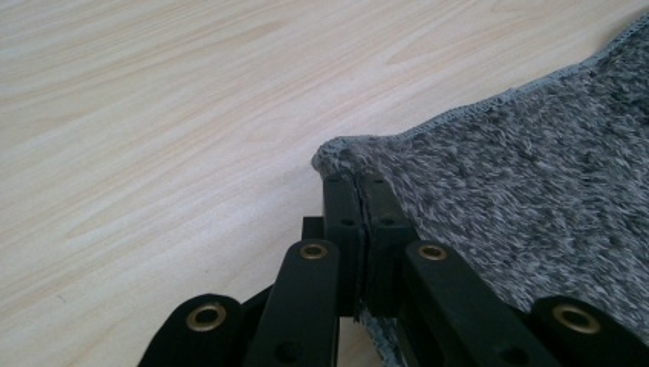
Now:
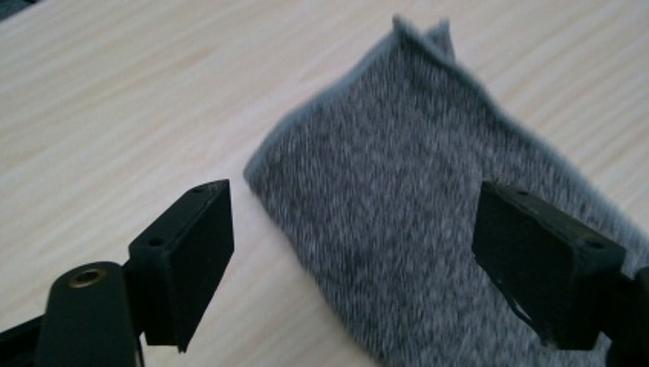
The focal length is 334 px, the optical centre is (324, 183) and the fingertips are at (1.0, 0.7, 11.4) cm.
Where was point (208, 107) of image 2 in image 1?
[280, 83]
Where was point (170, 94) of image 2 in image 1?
[235, 65]
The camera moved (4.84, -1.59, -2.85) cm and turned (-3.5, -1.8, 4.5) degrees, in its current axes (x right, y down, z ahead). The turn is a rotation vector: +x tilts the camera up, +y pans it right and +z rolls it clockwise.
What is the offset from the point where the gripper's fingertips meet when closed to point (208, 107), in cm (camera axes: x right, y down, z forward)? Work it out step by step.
Same point in image 1: (280, 83)
Lens distortion: small
Without the rotation = (280, 83) rotated by (3.5, 1.8, -4.5) degrees = (281, 64)
Parallax in x = 281 − 208 = 73 px
Pixels from centre = 281 − 324 = -43 px
Depth = (focal length × move right − pixels from centre × move ahead) ÷ parallax = (334 × 4.84 − (-43) × (-2.85)) ÷ 73 = (1616.56 − 122.55) ÷ 73 = 1494.01 ÷ 73 = 20.5 cm
Right of the camera = (x − centre x) × depth ÷ focal length = (208 − 324) × 20.5 ÷ 334 = -7.1 cm
Down from the camera = (y − centre y) × depth ÷ focal length = (107 − 183) × 20.5 ÷ 334 = -4.7 cm
Offset = (right, down, depth) − fingertips = (-7.1, -4.7, 20.5) − (1.0, 0.7, 11.4) = (-8.1, -5.4, 9.1) cm
Between the fingers? no
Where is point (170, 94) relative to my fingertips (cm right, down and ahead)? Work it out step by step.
Same point in image 1: (235, 65)
Lens distortion: small
Without the rotation = (235, 65) rotated by (3.5, 1.8, -4.5) degrees = (234, 50)
Parallax in x = 234 − 170 = 64 px
Pixels from centre = 234 − 324 = -90 px
Depth = (focal length × move right − pixels from centre × move ahead) ÷ parallax = (334 × 4.84 − (-90) × (-2.85)) ÷ 64 = (1616.56 − 256.5) ÷ 64 = 1360.06 ÷ 64 = 21.3 cm
Right of the camera ≈ -9.9 cm
Down from the camera ≈ -5.8 cm
Offset = (right, down, depth) − fingertips = (-9.9, -5.8, 21.3) − (1.0, 0.7, 11.4) = (-10.9, -6.5, 9.9) cm
Between the fingers? no
